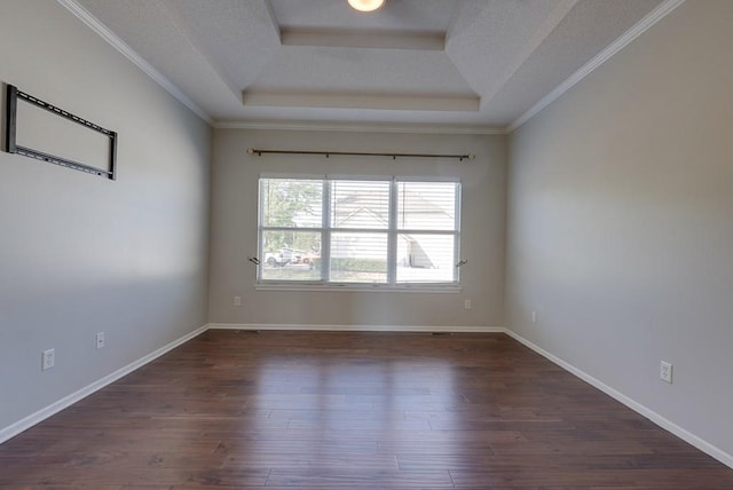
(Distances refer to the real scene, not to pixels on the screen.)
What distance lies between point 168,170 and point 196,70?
0.96m

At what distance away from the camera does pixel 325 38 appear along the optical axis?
3.03 metres

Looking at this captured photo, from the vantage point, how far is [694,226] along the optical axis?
195cm

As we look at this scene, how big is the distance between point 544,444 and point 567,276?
166 cm

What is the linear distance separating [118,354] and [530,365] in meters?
3.42

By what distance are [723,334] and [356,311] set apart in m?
3.22

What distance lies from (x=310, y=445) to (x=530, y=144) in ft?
11.7

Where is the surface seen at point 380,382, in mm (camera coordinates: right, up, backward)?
(111, -1069, -2752)

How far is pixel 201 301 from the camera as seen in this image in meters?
4.15

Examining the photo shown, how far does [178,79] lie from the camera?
320 centimetres

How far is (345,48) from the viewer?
10.1 ft

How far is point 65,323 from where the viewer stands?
223cm

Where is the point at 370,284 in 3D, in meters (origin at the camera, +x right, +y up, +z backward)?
(0.05, -0.49, -4.38)

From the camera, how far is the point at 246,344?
371 cm

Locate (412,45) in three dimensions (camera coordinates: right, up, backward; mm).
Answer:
(401, 1730, -3074)

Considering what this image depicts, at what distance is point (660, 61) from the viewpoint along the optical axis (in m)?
2.19

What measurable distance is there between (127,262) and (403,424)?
2396 millimetres

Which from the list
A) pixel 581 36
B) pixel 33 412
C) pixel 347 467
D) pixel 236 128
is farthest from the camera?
pixel 236 128

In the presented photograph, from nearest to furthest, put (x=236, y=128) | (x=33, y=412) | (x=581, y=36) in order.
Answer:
(x=33, y=412)
(x=581, y=36)
(x=236, y=128)

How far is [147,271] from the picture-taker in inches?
121

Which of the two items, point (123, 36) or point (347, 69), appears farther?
point (347, 69)

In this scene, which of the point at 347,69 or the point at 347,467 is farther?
the point at 347,69

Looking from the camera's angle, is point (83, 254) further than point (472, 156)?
No
